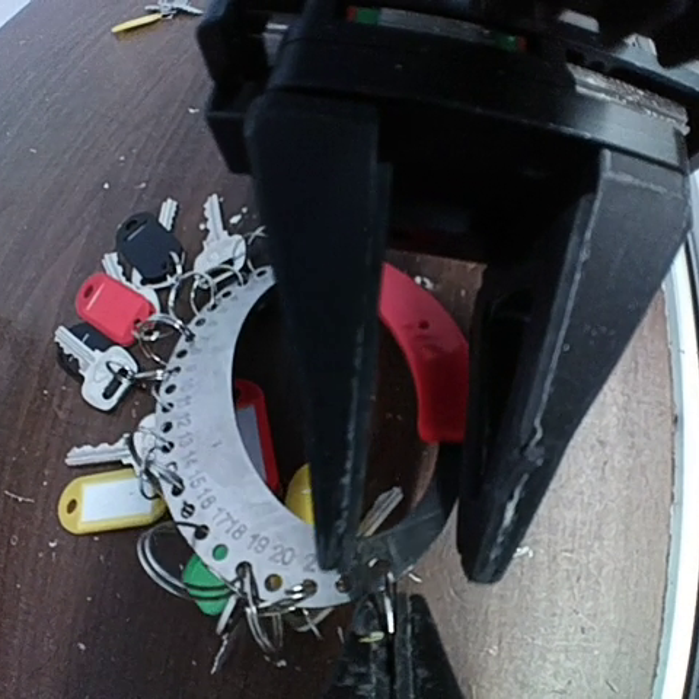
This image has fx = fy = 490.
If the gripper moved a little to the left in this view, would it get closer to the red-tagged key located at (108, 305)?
Yes
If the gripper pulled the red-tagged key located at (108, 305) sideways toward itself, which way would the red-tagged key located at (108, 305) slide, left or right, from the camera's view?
Right
